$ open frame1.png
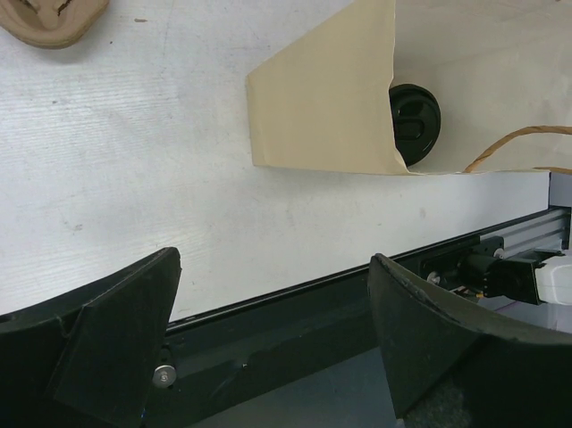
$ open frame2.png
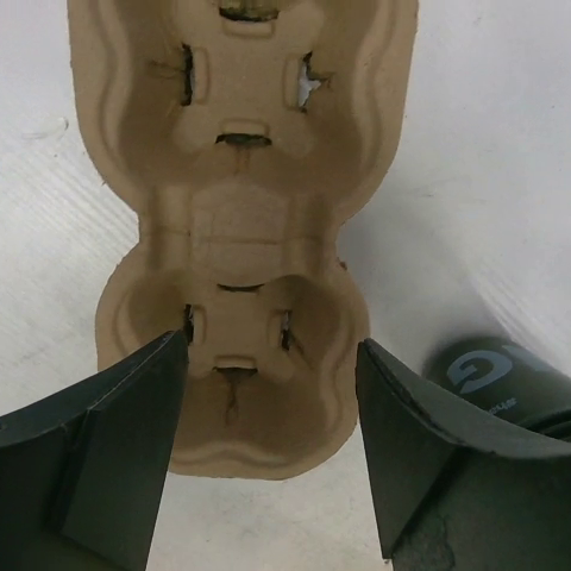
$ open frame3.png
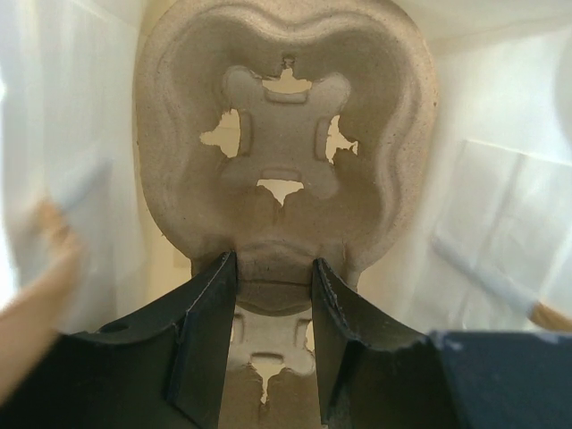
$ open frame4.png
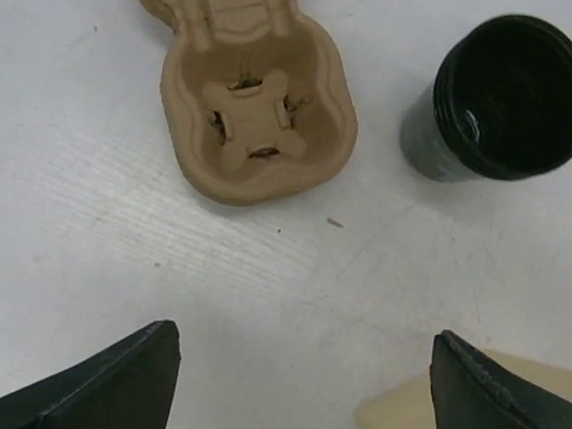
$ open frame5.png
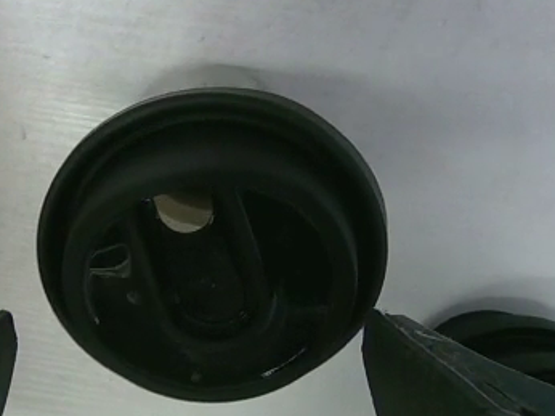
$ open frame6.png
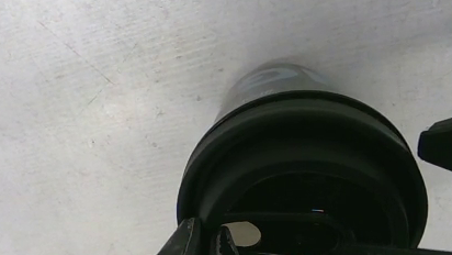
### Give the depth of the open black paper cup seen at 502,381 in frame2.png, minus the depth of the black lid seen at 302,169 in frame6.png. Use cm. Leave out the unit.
7.1

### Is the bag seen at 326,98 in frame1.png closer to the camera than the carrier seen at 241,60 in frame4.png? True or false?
true

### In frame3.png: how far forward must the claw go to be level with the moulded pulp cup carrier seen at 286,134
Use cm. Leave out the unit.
3.8

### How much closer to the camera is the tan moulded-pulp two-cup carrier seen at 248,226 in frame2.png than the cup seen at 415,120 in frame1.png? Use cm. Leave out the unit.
20.8

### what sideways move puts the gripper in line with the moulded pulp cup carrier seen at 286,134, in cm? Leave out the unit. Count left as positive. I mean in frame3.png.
-0.5

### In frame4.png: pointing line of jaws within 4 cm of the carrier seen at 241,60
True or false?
false

